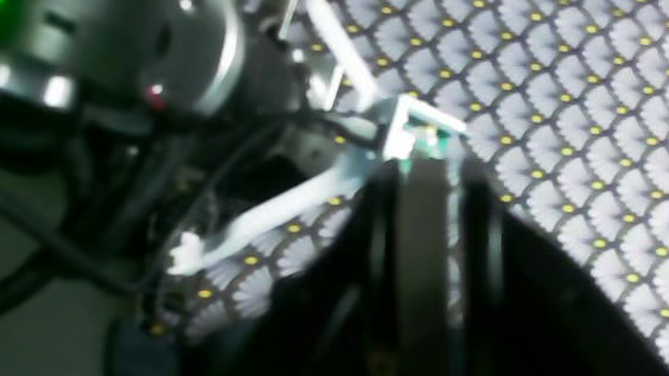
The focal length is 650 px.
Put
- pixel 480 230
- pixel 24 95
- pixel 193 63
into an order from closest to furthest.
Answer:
pixel 480 230, pixel 24 95, pixel 193 63

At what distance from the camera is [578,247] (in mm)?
358

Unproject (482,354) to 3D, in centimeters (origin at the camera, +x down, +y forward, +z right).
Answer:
(2.4, 8.9, 2.1)

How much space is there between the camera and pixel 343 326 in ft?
0.270

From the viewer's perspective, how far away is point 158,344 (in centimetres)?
26.7

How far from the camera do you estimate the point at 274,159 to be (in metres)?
0.249

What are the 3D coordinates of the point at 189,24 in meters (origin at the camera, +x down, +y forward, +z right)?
(-0.045, 0.196, -0.039)

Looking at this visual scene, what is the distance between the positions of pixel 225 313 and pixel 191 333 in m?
0.018

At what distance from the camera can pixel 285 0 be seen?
0.881 feet

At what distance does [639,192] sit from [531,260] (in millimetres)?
332

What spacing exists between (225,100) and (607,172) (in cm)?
26.2

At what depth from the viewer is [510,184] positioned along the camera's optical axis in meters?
0.369

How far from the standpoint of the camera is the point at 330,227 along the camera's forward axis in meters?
0.351

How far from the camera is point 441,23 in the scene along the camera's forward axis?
1.341 feet

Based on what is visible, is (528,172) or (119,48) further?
(528,172)

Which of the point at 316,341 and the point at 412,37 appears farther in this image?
the point at 412,37

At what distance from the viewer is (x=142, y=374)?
0.864 ft

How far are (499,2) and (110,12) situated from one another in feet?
1.045

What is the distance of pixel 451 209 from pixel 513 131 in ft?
1.003

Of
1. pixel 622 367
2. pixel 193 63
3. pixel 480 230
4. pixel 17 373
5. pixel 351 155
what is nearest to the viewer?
pixel 622 367

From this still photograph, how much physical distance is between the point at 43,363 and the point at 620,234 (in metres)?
0.946

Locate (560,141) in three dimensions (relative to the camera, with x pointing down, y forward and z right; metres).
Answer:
(-0.029, 0.384, 0.138)
